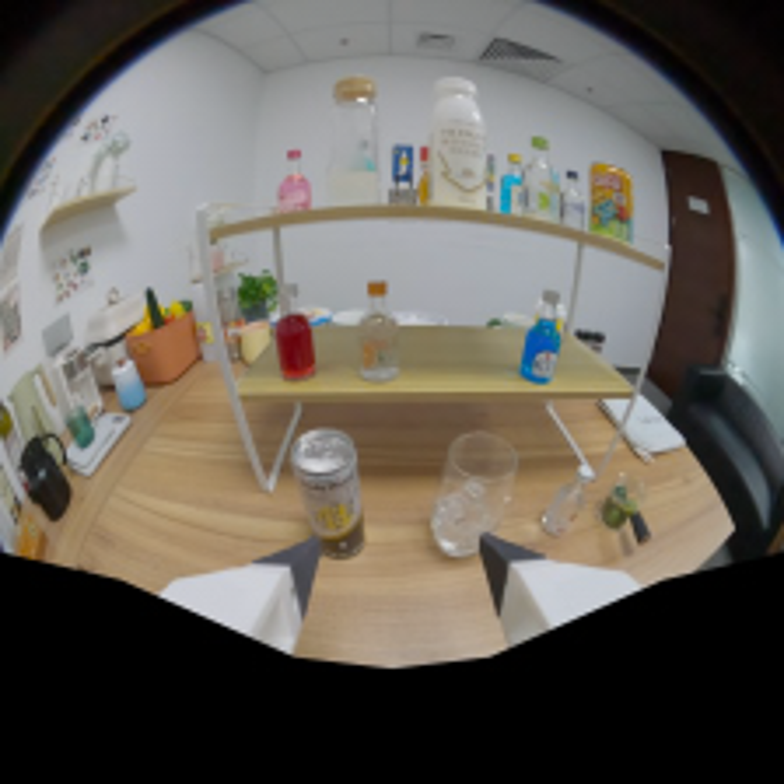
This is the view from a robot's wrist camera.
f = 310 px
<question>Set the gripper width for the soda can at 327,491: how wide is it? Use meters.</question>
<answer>0.05 m.</answer>
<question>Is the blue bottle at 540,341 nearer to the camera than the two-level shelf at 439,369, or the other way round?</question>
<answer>The blue bottle.</answer>
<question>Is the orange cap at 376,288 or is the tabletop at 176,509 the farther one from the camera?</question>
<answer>The tabletop.</answer>
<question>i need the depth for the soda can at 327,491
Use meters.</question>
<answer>0.23 m.</answer>
